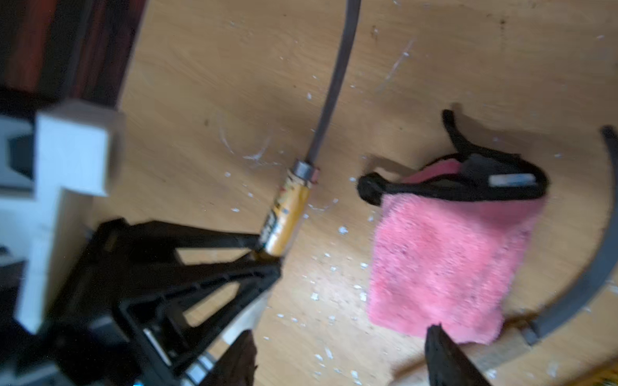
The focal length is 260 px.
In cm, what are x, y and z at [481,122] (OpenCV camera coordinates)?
(15.6, -5.9, 22.4)

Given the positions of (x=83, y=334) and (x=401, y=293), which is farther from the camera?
(x=401, y=293)

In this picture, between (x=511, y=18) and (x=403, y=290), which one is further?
(x=511, y=18)

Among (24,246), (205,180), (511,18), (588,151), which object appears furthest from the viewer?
(205,180)

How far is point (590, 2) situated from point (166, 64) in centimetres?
51.7

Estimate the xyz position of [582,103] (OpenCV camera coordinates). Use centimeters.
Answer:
(21.9, -6.6, 19.0)

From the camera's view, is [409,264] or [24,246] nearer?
[24,246]

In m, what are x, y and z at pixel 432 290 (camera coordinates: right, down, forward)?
(0.091, 0.067, 0.184)

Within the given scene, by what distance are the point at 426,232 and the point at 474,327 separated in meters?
0.080

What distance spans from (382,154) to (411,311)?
14.1 cm

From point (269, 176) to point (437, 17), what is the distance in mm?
241

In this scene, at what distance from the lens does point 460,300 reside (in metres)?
0.180

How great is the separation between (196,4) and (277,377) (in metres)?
0.494

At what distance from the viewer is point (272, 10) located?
342mm

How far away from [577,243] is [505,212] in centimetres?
9.7

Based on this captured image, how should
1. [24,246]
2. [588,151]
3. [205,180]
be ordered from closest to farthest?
1. [24,246]
2. [588,151]
3. [205,180]

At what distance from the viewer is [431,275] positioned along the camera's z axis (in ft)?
0.600

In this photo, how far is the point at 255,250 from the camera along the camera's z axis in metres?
0.180

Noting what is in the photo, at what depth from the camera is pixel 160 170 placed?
1.431 feet

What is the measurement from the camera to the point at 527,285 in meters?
0.203

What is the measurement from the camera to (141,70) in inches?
18.57

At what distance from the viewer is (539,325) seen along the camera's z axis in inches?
7.52

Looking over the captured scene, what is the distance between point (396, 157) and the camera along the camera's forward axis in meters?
0.259
